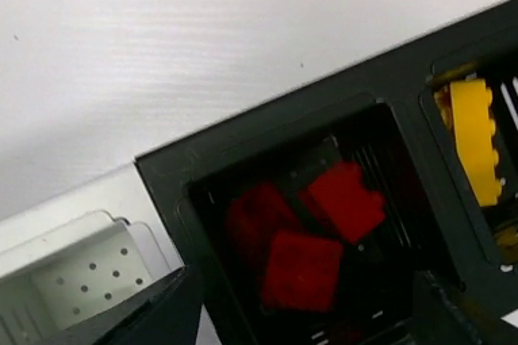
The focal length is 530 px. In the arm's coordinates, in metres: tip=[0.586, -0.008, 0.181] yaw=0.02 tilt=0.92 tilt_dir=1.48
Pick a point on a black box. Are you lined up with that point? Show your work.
Black box: pixel (276, 124)
Where the gripper would land if lowered straight down: (285, 260)
Error right in the image ≈ -0.007 m
Error up in the image ≈ 0.049 m
Image right, in the arm's axes = (cos(yaw), sin(yaw)) = (cos(0.02), sin(0.02)) = (1.000, 0.020)
Image up, in the arm's axes = (-sin(yaw), cos(yaw)) = (-0.020, 1.000)
Move = error right · image right + error up · image up = -0.007 · (1.000, 0.020) + 0.049 · (-0.020, 1.000) = (-0.008, 0.049) m
Target = tip + move = (0.586, -0.008) + (-0.008, 0.049) = (0.578, 0.041) m
Distance to move = √((-0.008)² + 0.049²) = 0.050 m
Lined up (within 0.02 m)? 0.050 ≥ 0.02, so no
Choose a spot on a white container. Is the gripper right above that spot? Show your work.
White container: pixel (82, 279)
Where the gripper would land if lowered straight down: (285, 260)
Error right in the image ≈ -0.100 m
Error up in the image ≈ -0.014 m
Image right, in the arm's axes = (cos(yaw), sin(yaw)) = (cos(0.02), sin(0.02)) = (1.000, 0.020)
Image up, in the arm's axes = (-sin(yaw), cos(yaw)) = (-0.020, 1.000)
Move = error right · image right + error up · image up = -0.100 · (1.000, 0.020) + (-0.014) · (-0.020, 1.000) = (-0.100, -0.016) m
Target = tip + move = (0.586, -0.008) + (-0.100, -0.016) = (0.486, -0.024) m
Distance to move = √((-0.100)² + (-0.016)²) = 0.101 m
Lined up (within 0.02 m)? 0.101 ≥ 0.02, so no
